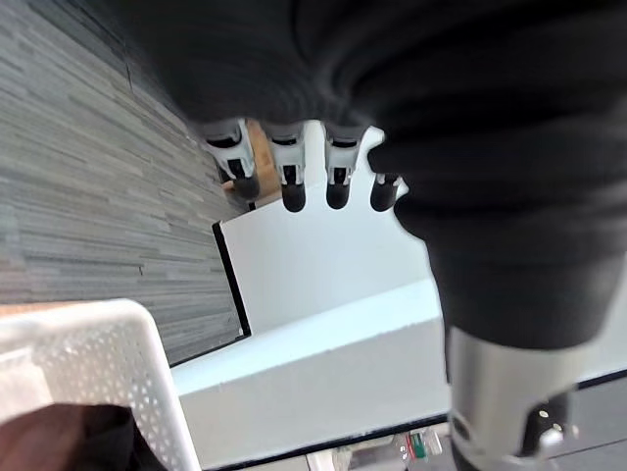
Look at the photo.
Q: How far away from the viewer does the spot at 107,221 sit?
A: That's 90.9 cm.
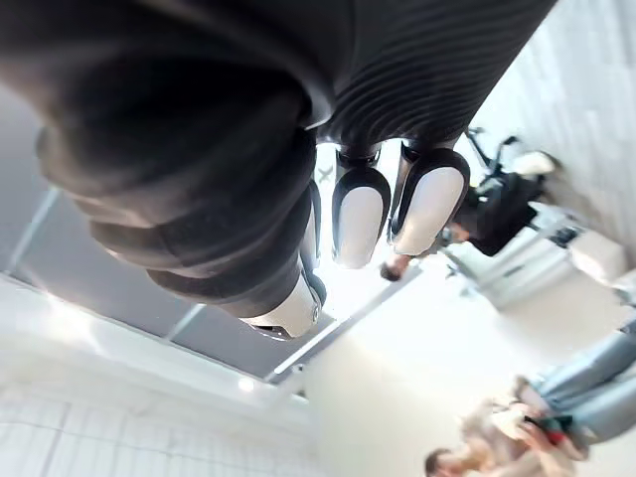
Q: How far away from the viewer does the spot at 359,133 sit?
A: That's 8.6 cm.
